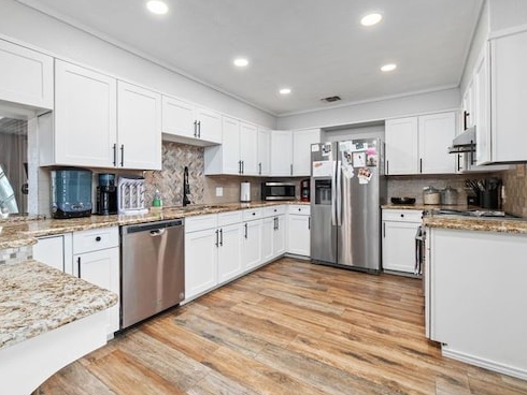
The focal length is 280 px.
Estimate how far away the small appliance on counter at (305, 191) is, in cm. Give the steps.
Edges: (305, 178), (305, 202)
True size ≈ 39.1 cm
Apparent size = 202 − 178 = 24 px
Distance = focal length × true size ÷ apparent size = 280 × 39.1 ÷ 24 = 456.2 cm
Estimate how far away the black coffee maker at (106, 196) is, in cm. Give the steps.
Edges: (106, 173), (106, 215)
True size ≈ 37.7 cm
Apparent size = 215 − 173 = 42 px
Distance = focal length × true size ÷ apparent size = 280 × 37.7 ÷ 42 = 251.3 cm
